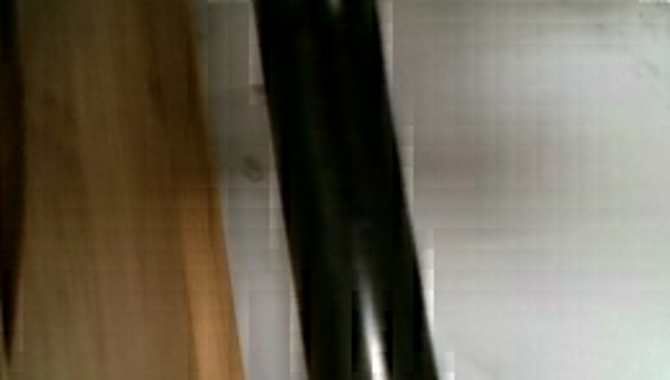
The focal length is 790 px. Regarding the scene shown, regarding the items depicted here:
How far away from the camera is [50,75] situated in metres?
0.134

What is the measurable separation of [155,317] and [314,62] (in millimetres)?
68

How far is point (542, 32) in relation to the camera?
8.54 inches

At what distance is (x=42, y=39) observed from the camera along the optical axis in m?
0.132

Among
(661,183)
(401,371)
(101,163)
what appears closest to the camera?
(401,371)

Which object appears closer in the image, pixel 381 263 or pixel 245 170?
pixel 381 263

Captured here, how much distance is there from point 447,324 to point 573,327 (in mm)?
32

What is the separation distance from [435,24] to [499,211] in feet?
0.179

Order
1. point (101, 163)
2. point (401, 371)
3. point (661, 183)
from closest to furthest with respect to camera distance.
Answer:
point (401, 371) < point (101, 163) < point (661, 183)

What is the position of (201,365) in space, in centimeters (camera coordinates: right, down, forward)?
(-3.2, 4.2, 18.9)

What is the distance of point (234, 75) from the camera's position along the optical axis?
222 millimetres

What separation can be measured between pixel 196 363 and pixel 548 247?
0.314ft

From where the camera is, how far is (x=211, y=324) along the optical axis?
0.198m

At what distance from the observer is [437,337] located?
0.213m

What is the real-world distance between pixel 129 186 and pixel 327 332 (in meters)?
0.059

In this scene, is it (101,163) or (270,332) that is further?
(270,332)

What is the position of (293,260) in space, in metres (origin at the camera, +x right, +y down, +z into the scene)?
(-0.007, 0.012, 0.132)

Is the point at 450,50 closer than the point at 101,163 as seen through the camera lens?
No

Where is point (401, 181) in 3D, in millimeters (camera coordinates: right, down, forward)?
(11, -2, 134)

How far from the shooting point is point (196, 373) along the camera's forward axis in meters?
0.185

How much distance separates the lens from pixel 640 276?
20.7cm

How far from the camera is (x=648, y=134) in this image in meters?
0.210
